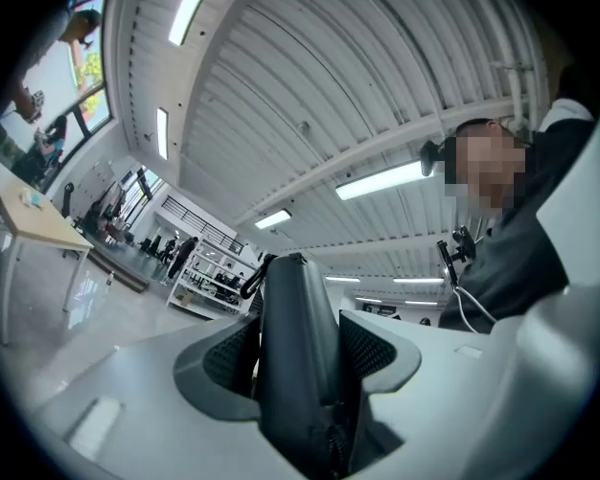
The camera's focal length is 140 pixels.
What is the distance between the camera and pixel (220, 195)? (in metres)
Around 3.29m

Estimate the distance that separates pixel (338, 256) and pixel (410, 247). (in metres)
Around 1.99m

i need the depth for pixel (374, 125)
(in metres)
Around 1.14m

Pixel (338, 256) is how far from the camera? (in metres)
Around 4.00m

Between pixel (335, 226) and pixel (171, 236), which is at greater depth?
Pixel (171, 236)

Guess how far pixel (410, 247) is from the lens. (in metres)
Around 2.26m

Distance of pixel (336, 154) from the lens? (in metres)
Around 1.59m

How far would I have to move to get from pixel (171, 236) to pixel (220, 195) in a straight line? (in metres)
Around 7.20m

